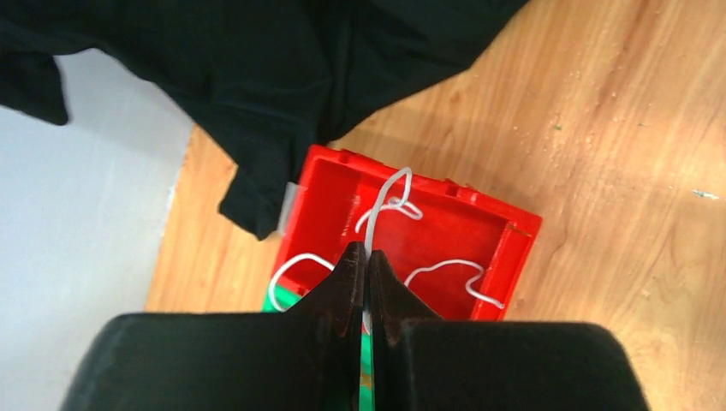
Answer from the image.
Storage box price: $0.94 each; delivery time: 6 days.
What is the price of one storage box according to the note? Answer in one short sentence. One storage box costs $0.94.
What depth does the camera see point (484, 103) at? Roughly is fine. approx. 315 mm
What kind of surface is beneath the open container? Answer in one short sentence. The container is on a light wood-grain surface.
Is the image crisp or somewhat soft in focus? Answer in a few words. Somewhat soft and slightly blurry.
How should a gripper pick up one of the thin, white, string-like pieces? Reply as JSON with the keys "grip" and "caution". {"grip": "pinch one strand gently between the fingertips", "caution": "lift slowly so it does not snag on nearby edges"}
